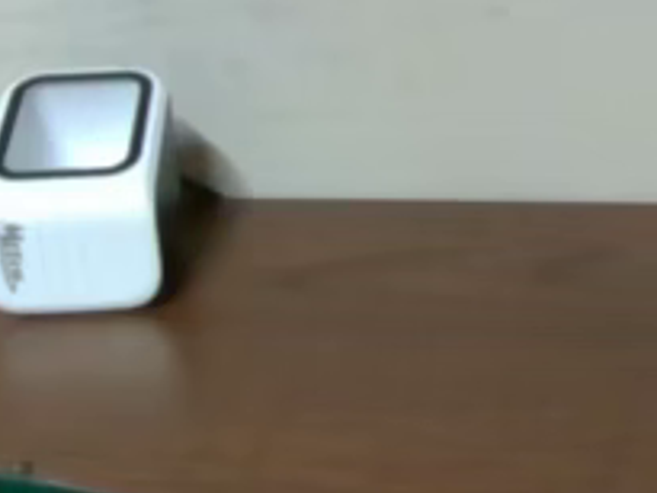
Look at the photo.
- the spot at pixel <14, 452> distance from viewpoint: 418 mm.
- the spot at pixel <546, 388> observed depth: 429 mm.
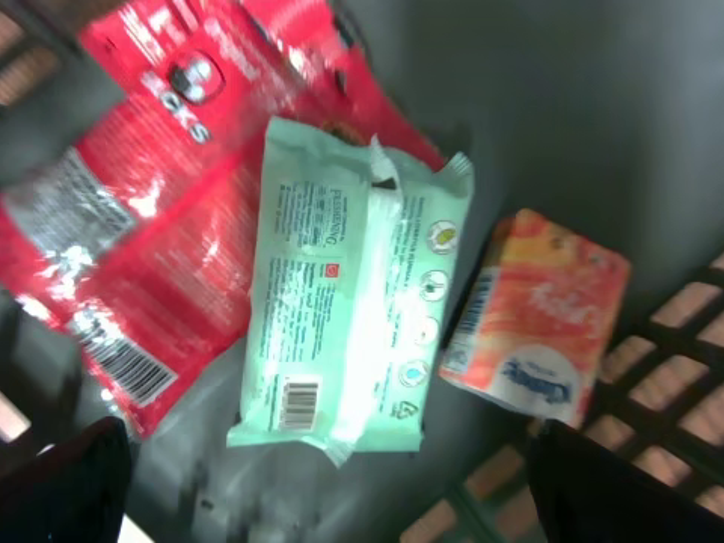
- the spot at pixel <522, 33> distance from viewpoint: 213 mm.
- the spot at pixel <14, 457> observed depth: 162 mm.
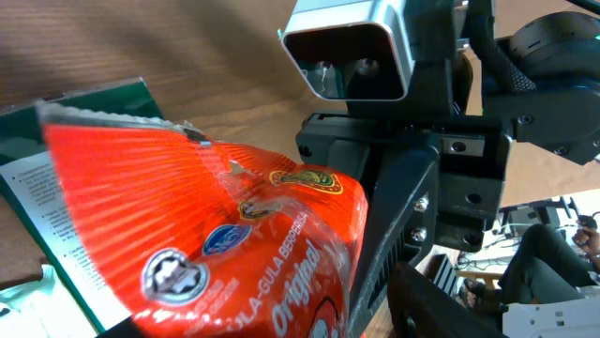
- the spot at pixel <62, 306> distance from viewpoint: 211 mm.
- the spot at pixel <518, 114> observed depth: 161 mm.
